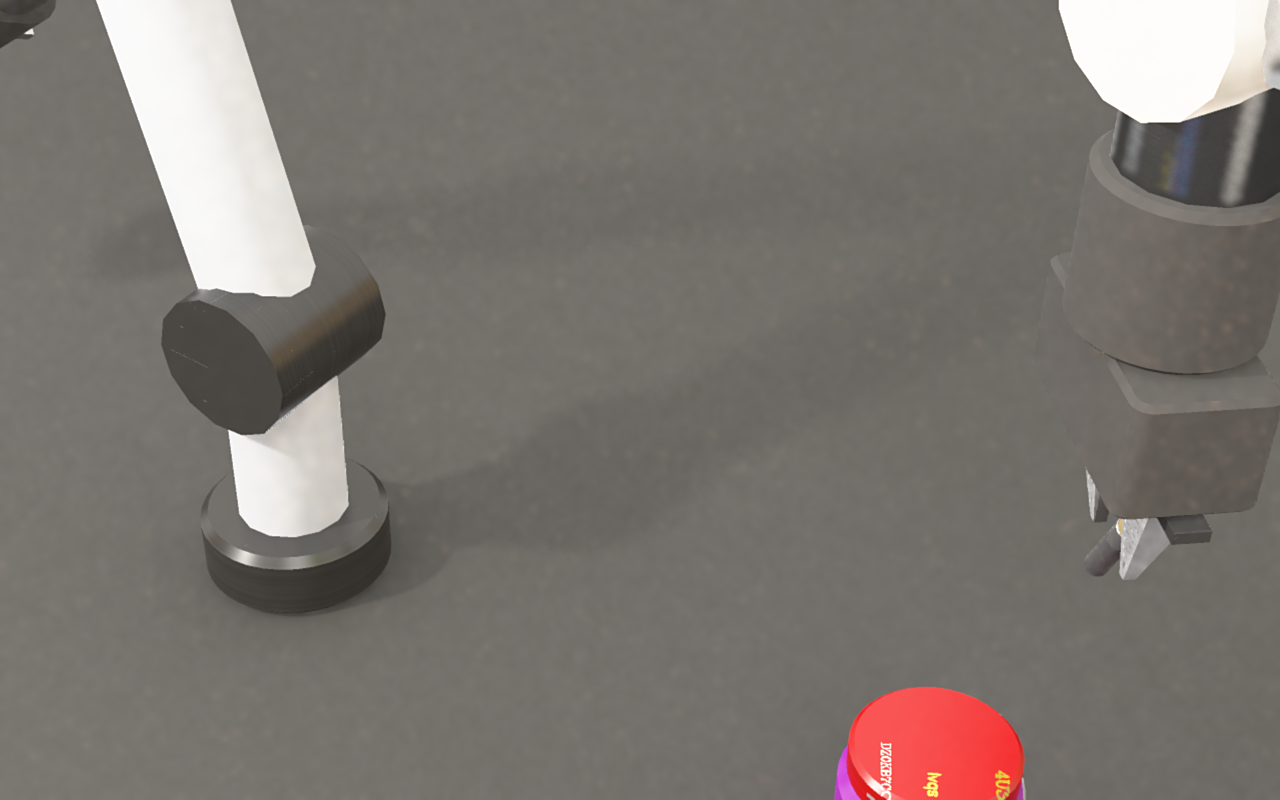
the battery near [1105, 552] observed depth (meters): 0.776
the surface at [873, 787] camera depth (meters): 0.709
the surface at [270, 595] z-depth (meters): 0.917
